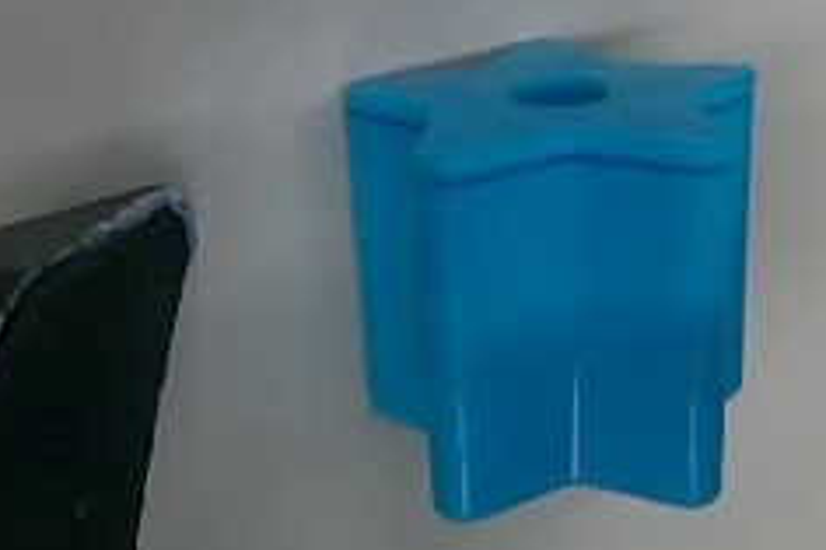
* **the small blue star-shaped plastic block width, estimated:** 3.2 cm.
